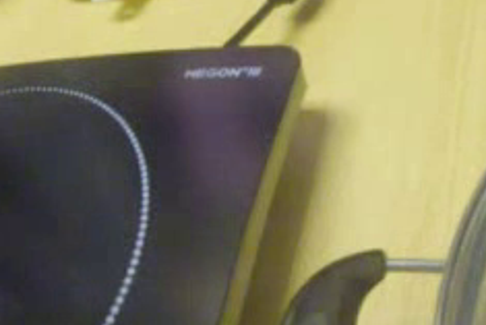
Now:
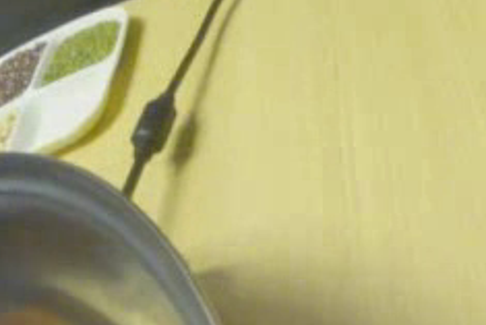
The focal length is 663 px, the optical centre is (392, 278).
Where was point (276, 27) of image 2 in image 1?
out of view
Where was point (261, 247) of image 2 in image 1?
[354, 110]
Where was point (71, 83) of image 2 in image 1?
out of view
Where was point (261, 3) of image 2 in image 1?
out of view
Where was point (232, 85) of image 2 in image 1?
out of view
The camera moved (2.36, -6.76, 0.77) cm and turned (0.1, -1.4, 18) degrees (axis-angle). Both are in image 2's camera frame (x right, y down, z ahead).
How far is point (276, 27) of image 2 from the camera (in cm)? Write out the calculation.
Same point in image 1: out of view, so can't triangulate
Depth ≈ 40.5 cm
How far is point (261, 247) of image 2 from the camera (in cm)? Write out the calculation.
Same point in image 1: (354, 110)
Lens distortion: too large to triangulate
Depth ≈ 31.3 cm
